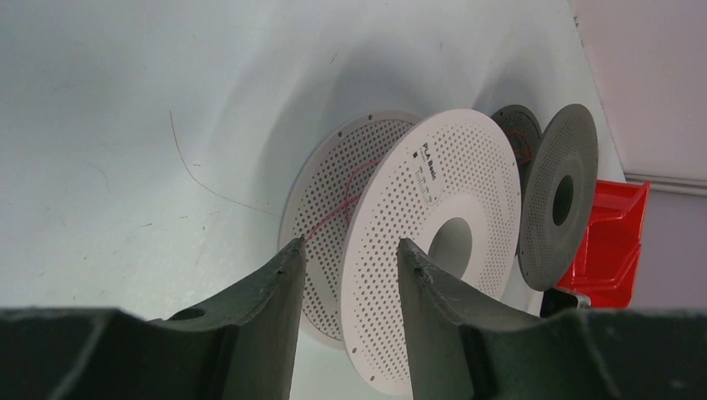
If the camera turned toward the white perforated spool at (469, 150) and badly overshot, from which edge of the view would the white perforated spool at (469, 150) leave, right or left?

left

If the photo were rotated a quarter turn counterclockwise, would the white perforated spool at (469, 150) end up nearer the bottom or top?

top

